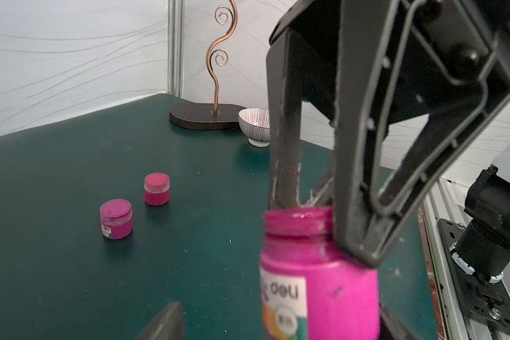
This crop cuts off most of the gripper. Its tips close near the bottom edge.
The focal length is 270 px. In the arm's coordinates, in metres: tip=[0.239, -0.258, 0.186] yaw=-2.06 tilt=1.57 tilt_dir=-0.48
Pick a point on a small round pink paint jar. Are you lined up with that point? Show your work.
Small round pink paint jar: pixel (116, 212)
Where the gripper would land if lowered straight down: (278, 318)
Error right in the image ≈ -0.170 m
Error up in the image ≈ 0.201 m
Image right, in the arm's axes = (cos(yaw), sin(yaw)) = (cos(-2.06), sin(-2.06)) = (-0.470, -0.883)
Image up, in the arm's axes = (-sin(yaw), cos(yaw)) = (0.883, -0.470)
Move = error right × image right + error up × image up = -0.170 × (-0.470, -0.883) + 0.201 × (0.883, -0.470) = (0.257, 0.056) m
Goal = tip + move = (0.239, -0.258) + (0.257, 0.056) = (0.496, -0.202) m
Length of the move = √(0.257² + 0.056²) = 0.263 m
Lined up (within 0.02 m)? 0.263 ≥ 0.02, so no
